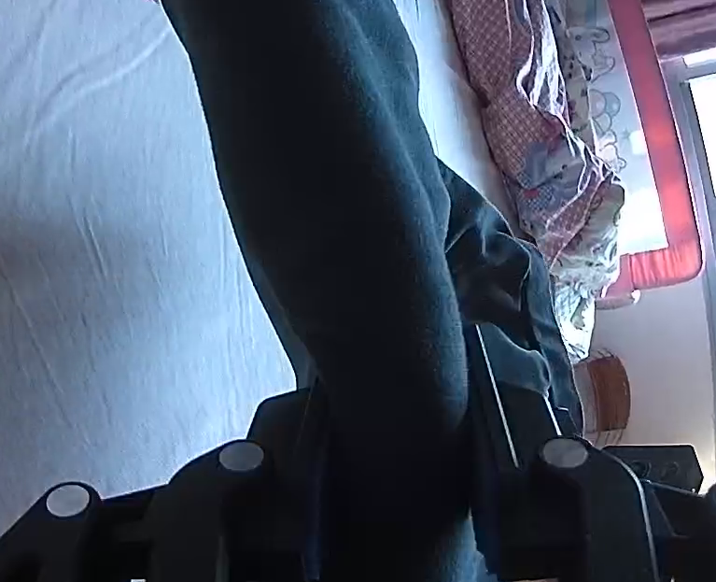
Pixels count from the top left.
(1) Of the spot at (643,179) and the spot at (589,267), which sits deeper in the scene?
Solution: spot at (643,179)
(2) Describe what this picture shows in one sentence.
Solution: A black gripper is closed around a dark piece of clothing over a pale sheet, with bunched patterned bedding and a red-edged panel near a window on the right.
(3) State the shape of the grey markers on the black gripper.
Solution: Round, slightly oval
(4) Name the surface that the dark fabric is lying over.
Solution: It is over a bed covered with a pale, slightly wrinkled sheet.
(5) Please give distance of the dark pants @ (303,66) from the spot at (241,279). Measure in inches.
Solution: 11.3
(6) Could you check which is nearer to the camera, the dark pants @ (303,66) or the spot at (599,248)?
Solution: dark pants @ (303,66)
